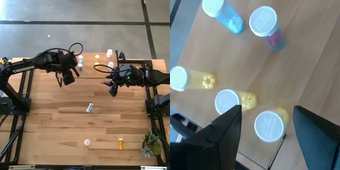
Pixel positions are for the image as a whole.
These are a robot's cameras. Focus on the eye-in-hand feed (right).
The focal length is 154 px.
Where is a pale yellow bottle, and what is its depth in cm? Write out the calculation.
Pixel: (269, 125)
Edge pixels: (268, 110), (276, 141)
Apparent size = √((276 − 268)² + (141 − 110)²) = 32 px
Real size ≈ 3.9 cm
Distance = focal length × real size ÷ apparent size = 154 × 3.9 ÷ 32 = 18.8 cm
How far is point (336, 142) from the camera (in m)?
0.06
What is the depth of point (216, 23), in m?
0.40
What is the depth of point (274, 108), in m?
0.34
